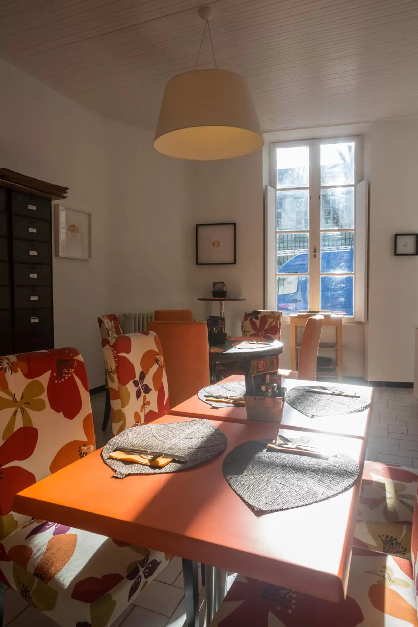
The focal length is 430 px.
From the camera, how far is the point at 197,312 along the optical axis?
5.68 metres

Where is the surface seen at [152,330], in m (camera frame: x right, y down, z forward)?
(-0.34, 0.10, 2.60)

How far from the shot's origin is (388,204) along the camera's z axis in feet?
16.3

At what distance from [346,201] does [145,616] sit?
5.09 m

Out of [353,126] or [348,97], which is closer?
[348,97]

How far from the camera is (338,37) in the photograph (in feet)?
10.7

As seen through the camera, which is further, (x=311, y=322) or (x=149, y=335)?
(x=311, y=322)

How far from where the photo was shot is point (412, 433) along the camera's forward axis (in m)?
3.45

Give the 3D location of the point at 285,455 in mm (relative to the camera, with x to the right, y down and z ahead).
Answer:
(194, 360, 1087)

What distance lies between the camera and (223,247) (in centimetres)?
554

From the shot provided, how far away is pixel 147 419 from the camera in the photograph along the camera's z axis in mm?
1847

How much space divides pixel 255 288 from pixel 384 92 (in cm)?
250

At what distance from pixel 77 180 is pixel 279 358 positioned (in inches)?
119

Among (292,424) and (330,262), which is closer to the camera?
(292,424)

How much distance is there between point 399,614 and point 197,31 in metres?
3.57

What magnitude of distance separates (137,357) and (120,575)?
0.89 metres

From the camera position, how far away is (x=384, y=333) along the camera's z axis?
199 inches

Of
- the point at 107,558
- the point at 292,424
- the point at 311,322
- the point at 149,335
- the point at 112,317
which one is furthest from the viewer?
the point at 112,317

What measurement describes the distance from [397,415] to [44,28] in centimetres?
427

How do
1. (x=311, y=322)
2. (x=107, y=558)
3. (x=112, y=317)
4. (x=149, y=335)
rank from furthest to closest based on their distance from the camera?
(x=112, y=317) → (x=311, y=322) → (x=149, y=335) → (x=107, y=558)

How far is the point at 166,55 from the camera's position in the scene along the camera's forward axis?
3.51m

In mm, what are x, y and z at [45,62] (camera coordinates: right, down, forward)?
(-1362, -2085, 3570)

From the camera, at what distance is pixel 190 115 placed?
1850mm
